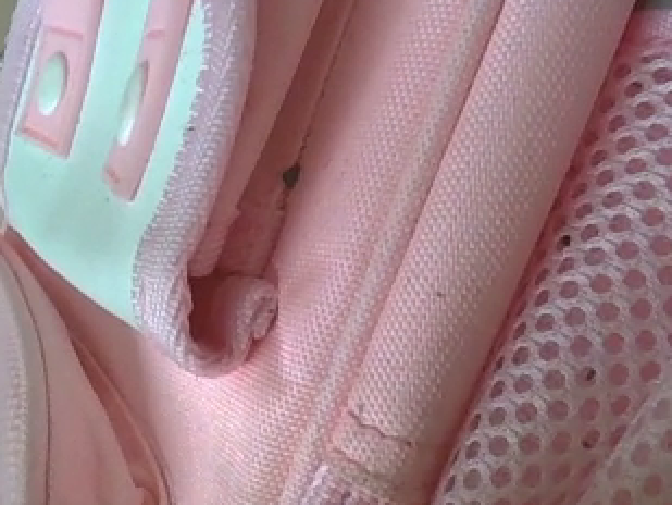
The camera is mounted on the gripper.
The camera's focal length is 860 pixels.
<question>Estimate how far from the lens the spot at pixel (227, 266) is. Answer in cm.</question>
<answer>12.6 centimeters</answer>
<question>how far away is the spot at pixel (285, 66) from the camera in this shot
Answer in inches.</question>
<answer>4.9 inches</answer>
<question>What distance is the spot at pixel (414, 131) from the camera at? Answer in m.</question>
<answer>0.107 meters</answer>
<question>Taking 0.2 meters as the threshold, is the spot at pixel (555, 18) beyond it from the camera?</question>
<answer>No</answer>
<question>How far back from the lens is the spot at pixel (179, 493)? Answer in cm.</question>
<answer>13.6 centimeters</answer>
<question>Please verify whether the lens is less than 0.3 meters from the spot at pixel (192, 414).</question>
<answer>Yes</answer>
